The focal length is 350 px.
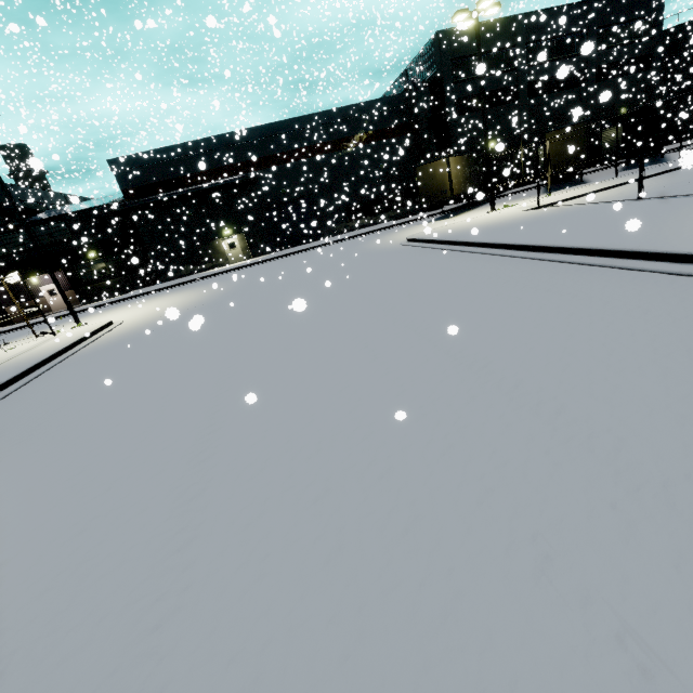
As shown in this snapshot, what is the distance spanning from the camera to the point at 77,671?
91.6 inches

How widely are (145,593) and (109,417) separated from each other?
4.51m

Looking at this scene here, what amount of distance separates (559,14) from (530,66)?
502 cm

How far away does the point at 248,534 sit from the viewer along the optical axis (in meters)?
3.05

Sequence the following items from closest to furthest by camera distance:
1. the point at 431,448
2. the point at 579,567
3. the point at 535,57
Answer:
the point at 579,567 → the point at 431,448 → the point at 535,57

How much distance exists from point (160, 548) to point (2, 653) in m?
1.13

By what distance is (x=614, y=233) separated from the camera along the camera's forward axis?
341 inches

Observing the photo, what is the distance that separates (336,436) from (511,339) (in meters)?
3.13

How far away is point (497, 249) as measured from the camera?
11.1 metres

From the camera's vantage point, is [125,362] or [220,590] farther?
[125,362]

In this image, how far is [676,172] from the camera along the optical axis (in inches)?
695

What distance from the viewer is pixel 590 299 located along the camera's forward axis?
593cm

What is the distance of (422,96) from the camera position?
32.2 m

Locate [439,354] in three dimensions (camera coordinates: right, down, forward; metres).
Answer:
(1.43, 0.13, 5.36)

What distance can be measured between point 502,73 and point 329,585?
45678mm

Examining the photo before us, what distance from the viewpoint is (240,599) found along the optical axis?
252cm

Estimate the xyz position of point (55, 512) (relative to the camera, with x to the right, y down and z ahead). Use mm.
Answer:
(-3366, 1924, 4012)

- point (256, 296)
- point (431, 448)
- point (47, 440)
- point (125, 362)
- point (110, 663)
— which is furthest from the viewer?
point (256, 296)

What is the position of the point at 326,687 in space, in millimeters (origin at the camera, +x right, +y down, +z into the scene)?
(-111, 1893, 1926)

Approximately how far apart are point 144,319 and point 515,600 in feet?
58.0

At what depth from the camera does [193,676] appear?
6.98 ft

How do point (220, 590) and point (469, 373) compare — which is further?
point (469, 373)

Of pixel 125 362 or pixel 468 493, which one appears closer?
pixel 468 493
